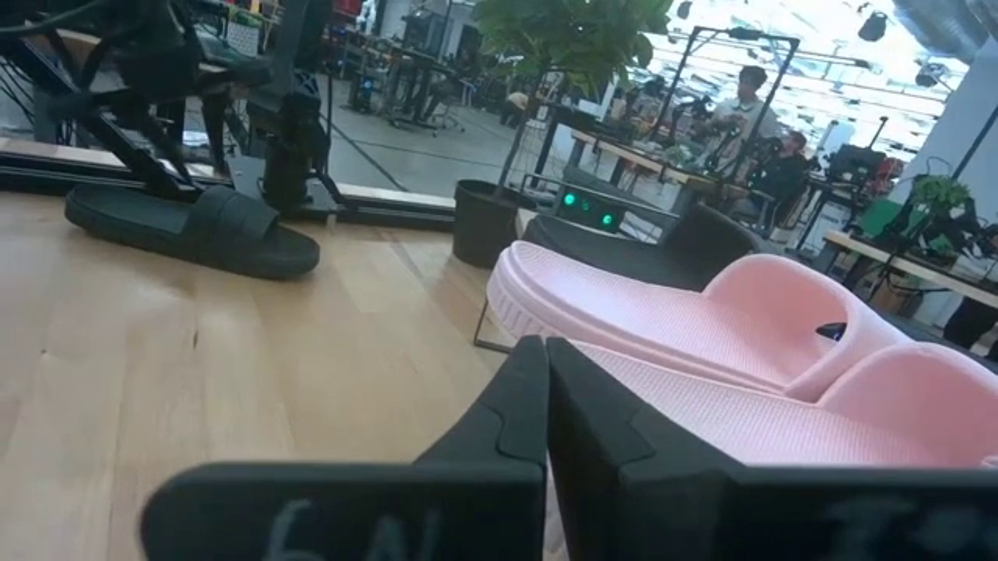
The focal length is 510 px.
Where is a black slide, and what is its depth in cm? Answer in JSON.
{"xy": [220, 232], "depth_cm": 48.7}
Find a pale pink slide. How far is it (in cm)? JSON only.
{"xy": [729, 334], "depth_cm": 25.2}
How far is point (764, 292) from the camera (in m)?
0.265
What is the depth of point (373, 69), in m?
4.455
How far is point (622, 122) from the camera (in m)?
4.134
